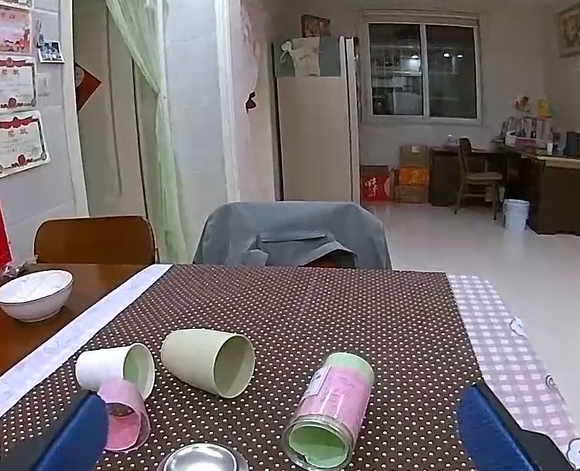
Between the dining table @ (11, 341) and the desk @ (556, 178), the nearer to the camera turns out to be the dining table.
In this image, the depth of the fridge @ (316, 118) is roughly 3.9 meters.
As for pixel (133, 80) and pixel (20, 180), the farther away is pixel (133, 80).
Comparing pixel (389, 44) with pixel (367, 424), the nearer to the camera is pixel (367, 424).
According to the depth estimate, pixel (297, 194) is 4.2 meters from the camera.
